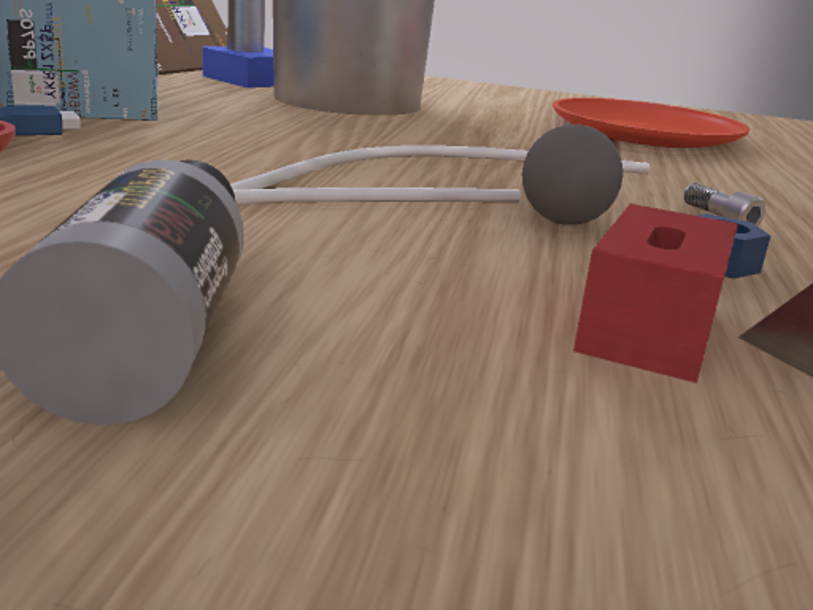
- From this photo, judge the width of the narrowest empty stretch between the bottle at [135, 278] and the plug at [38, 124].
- 21.2 cm
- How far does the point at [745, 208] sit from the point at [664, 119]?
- 31.9 cm
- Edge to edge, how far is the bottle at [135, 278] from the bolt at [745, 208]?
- 24.5 cm
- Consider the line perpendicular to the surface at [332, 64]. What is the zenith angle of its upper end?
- 88 degrees
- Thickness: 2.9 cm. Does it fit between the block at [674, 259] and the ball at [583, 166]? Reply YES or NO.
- YES
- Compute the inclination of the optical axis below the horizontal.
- 22 degrees
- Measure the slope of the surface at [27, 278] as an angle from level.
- 90 degrees
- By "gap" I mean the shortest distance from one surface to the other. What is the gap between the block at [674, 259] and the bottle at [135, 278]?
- 10.6 cm
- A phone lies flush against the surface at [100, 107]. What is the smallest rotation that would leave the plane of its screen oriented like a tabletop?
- 90 degrees
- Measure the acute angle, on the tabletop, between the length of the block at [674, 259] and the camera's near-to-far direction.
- 22 degrees
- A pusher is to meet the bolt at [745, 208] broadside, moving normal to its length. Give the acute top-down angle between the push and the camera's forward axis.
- 61 degrees
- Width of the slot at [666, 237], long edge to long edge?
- 1.0 cm
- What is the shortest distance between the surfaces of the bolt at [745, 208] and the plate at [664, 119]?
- 15.0 cm
